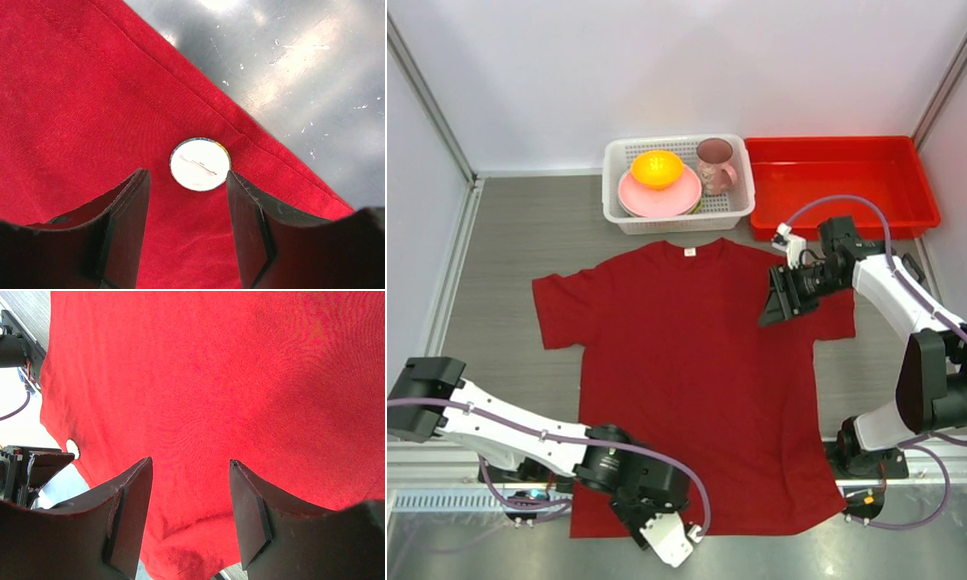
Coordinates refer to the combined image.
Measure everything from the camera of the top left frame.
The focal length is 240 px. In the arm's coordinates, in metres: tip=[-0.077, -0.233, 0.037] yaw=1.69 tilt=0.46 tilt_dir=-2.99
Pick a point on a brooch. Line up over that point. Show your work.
Brooch: pixel (199, 165)
Spot straight below the gripper: (188, 161)
Offset right in the image ≈ 0.008 m
Offset up in the image ≈ -0.003 m
Image right, in the arm's axes = (cos(yaw), sin(yaw)) = (cos(1.69), sin(1.69)) = (-0.119, 0.993)
Image up, in the arm's axes = (-sin(yaw), cos(yaw)) = (-0.993, -0.119)
Move = offset right × image right + offset up × image up = 0.008 × (-0.119, 0.993) + (-0.003) × (-0.993, -0.119) = (0.002, 0.008) m
Goal = tip + move = (-0.077, -0.233) + (0.002, 0.008) = (-0.075, -0.225) m
Length of the move = √(0.002² + 0.008²) = 0.008 m
Lined up to begin with (within 0.02 m)? 0.008 < 0.02, so yes
